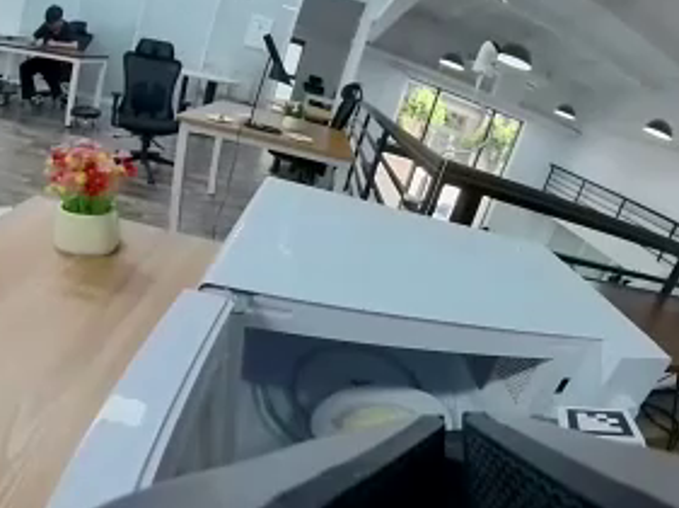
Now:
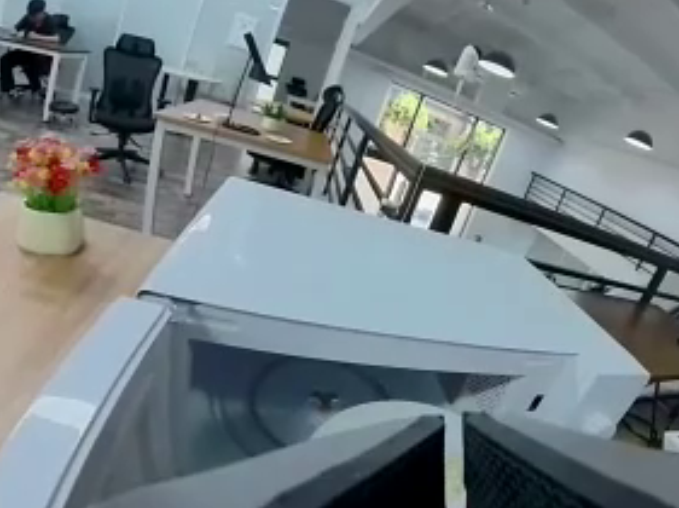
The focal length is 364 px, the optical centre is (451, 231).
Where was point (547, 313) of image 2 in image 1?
[572, 300]
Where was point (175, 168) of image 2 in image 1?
[198, 168]
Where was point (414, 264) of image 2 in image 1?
[445, 255]
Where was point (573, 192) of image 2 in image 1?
[592, 183]
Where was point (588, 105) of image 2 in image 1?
[606, 95]
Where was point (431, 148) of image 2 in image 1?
[448, 142]
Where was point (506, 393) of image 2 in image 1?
[533, 376]
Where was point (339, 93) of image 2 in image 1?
[357, 90]
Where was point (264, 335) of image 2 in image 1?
[316, 321]
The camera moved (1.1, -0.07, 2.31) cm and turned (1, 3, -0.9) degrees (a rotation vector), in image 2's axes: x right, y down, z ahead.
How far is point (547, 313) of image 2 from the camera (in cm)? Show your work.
Same point in image 1: (572, 300)
Lens distortion: small
With the camera's turn undone = (572, 300) rotated by (-1, -3, 0.9) degrees = (550, 307)
Disparity in y = 307 - 313 = -6 px, too small to triangulate
Estimated depth ~ 39.5 cm
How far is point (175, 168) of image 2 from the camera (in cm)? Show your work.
Same point in image 1: (198, 168)
Lens distortion: too large to triangulate
Estimated depth ~ 277.7 cm
